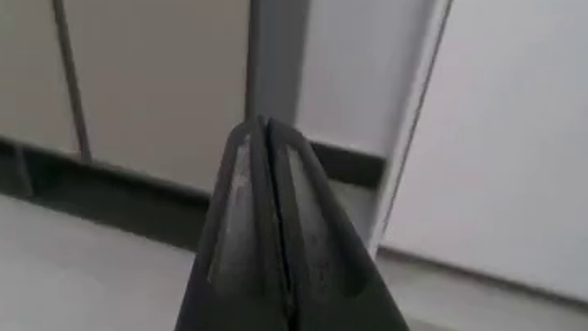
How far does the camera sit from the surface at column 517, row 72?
Around 47.7 cm.
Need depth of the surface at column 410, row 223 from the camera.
Around 62.5 cm.
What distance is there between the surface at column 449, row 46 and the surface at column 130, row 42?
Around 31.7 cm.
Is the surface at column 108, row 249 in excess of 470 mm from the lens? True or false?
True.
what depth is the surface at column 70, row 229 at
Around 72.6 cm.
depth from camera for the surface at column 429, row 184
Around 58.1 cm.
